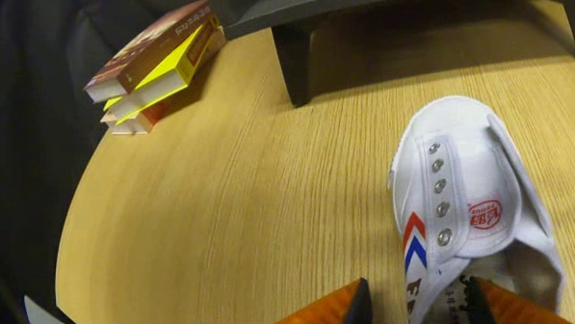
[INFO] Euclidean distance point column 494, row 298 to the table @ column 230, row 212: 242 millimeters
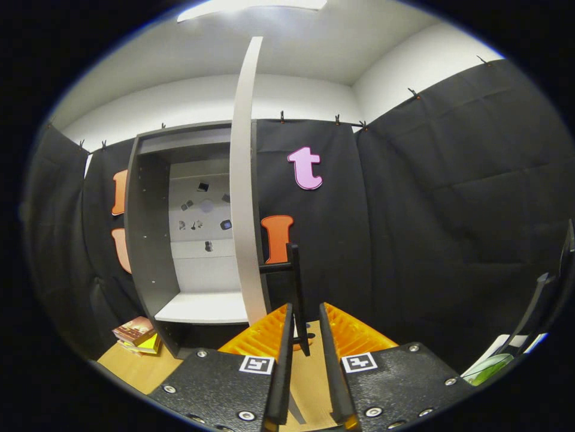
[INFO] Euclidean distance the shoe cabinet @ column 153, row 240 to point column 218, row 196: 321 millimeters
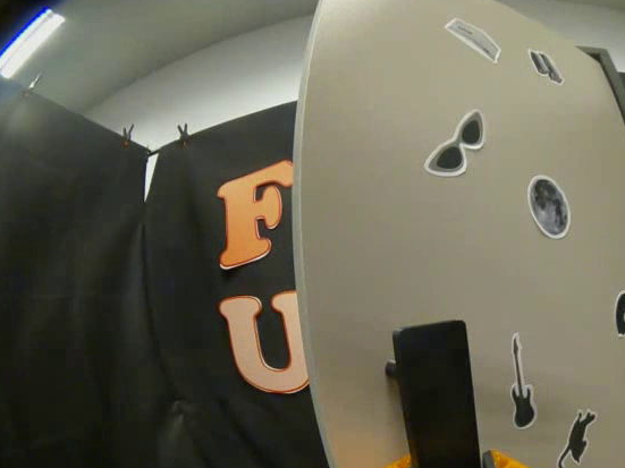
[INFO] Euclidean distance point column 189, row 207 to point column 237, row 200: 199 millimeters
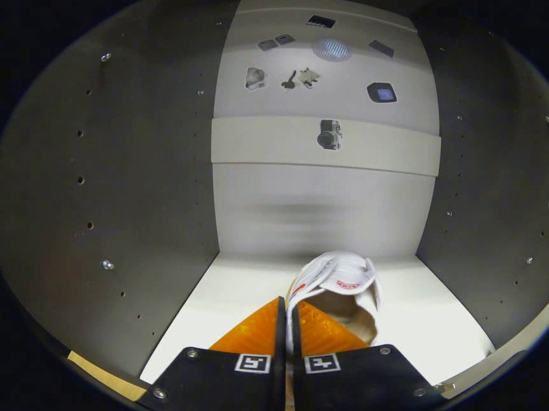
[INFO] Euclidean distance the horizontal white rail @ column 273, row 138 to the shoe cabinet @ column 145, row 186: 174 millimeters
